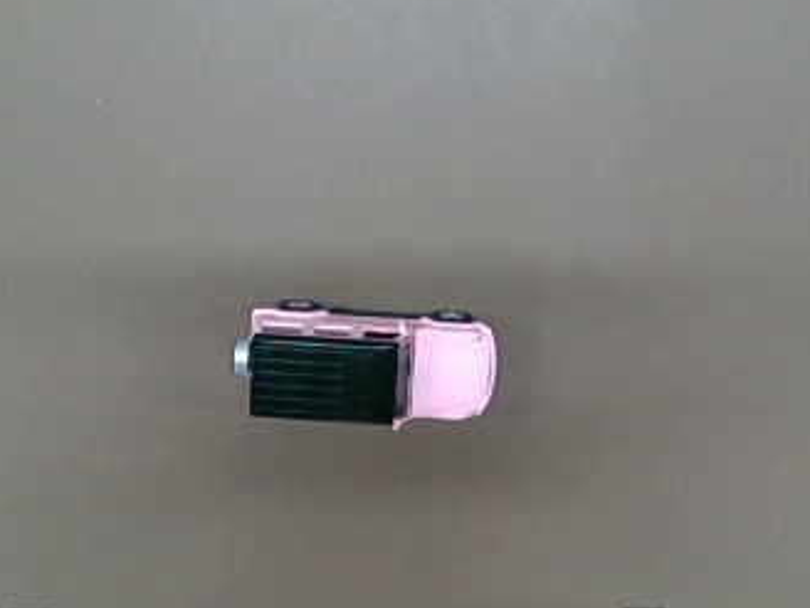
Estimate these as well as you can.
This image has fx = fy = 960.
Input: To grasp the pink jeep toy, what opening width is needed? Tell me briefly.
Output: The true width of the pink jeep toy is 0.053 meters.
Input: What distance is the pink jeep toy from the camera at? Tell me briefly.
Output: The pink jeep toy appears at a camera distance of 0.454 meters.
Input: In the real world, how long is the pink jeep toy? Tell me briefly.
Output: Tip to tip, the pink jeep toy measures about 0.129 meters.
